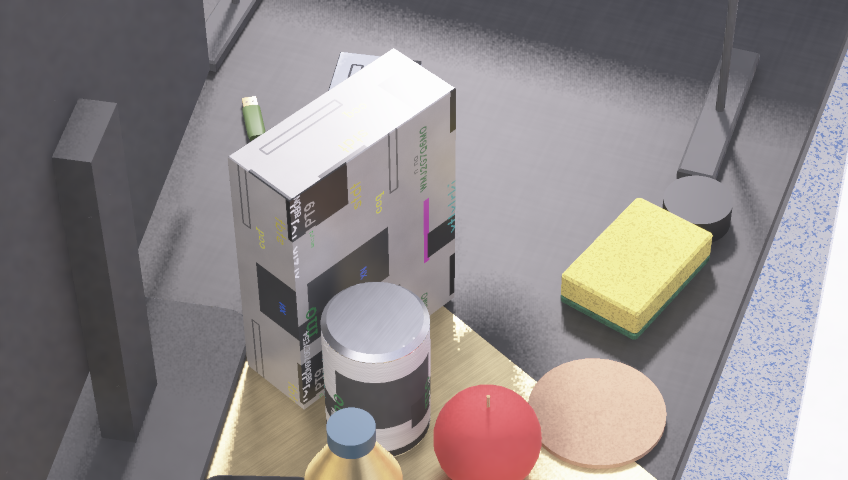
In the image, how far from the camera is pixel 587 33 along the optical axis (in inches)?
72.07

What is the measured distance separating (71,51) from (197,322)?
313mm

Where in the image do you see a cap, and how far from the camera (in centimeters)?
[700,203], 165.4 centimeters

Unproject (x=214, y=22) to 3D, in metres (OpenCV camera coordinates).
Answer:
(-0.178, -0.184, 1.825)

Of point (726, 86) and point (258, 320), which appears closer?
point (258, 320)

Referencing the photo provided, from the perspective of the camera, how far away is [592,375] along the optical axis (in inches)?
61.17

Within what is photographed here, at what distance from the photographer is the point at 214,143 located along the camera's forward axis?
1737mm

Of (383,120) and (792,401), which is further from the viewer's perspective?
(792,401)

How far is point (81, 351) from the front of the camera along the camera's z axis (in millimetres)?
1437

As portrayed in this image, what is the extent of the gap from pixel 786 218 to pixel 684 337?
0.531 meters

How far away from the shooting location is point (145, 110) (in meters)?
1.514

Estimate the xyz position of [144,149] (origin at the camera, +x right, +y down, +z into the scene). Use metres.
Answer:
(-0.198, -0.064, 1.525)

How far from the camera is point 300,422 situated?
5.018ft

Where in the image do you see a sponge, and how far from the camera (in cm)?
(636, 268), 159.7 cm

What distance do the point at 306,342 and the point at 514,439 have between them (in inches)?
6.42

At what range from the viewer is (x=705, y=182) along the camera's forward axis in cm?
167.0

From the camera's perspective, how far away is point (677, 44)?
1.820 metres

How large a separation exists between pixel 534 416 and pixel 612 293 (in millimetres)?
154

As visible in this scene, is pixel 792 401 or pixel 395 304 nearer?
pixel 395 304
